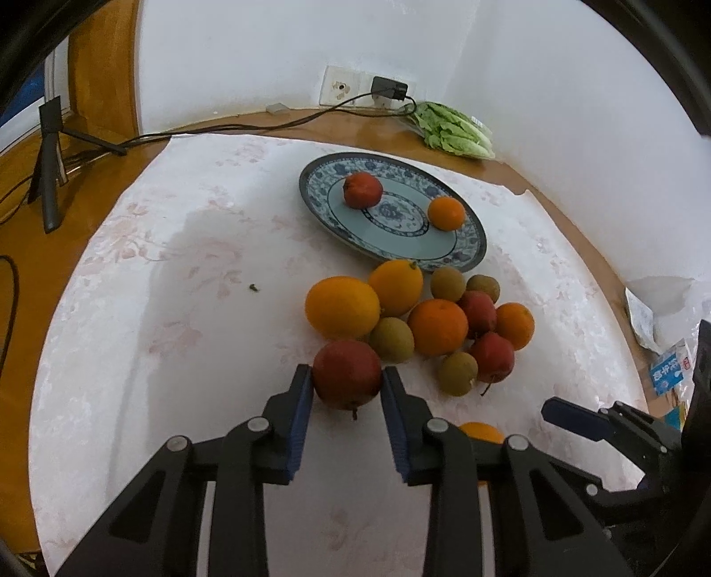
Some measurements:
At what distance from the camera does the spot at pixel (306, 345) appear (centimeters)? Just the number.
14.3
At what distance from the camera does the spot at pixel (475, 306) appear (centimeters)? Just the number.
15.6
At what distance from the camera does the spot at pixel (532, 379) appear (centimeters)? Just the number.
16.6
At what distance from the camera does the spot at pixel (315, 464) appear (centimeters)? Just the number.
10.9
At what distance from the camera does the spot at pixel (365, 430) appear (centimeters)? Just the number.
12.4
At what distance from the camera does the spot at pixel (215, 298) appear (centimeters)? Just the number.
14.6
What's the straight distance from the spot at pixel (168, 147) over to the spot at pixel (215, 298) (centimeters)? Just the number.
26.0
